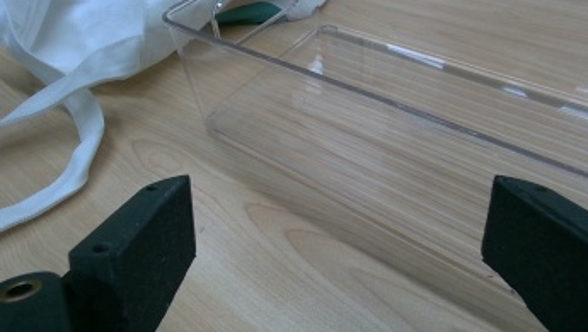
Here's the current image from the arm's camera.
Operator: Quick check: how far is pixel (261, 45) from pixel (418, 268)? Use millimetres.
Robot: 225
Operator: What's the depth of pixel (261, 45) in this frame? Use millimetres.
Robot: 316
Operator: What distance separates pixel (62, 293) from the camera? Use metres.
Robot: 0.060
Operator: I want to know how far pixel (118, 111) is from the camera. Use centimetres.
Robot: 27.1
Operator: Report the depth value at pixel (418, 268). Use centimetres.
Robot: 17.4
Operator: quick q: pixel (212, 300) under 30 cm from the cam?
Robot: Yes.
